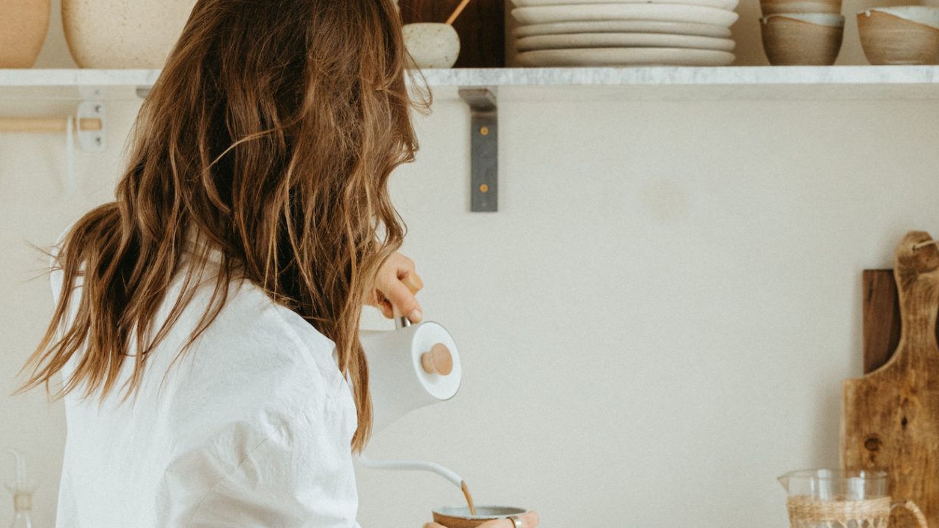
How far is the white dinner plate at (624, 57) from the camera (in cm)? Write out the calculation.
Endpoints: (515, 57), (734, 56)
True size ≈ 27.4 cm
Size in the image = √((734 - 515)² + (57 - 56)²) = 219 px
Focal length ≈ 1650 px
Distance from the camera = focal length · true size / size in the image = 1650 · 27.4 / 219 = 206.4 cm
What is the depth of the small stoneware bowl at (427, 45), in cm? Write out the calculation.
Endpoints: (404, 44), (460, 44)
True size ≈ 7.1 cm
Size in the image = 460 - 404 = 56 px
Distance from the camera = focal length · true size / size in the image = 1650 · 7.1 / 56 = 209.2 cm
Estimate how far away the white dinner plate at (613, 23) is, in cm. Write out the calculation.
Endpoints: (514, 28), (731, 29)
True size ≈ 27.2 cm
Size in the image = √((731 - 514)² + (29 - 28)²) = 217 px
Distance from the camera = focal length · true size / size in the image = 1650 · 27.2 / 217 = 206.8 cm
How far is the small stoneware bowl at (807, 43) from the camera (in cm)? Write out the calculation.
Endpoints: (762, 39), (842, 39)
True size ≈ 10.3 cm
Size in the image = 842 - 762 = 80 px
Distance from the camera = focal length · true size / size in the image = 1650 · 10.3 / 80 = 212.4 cm
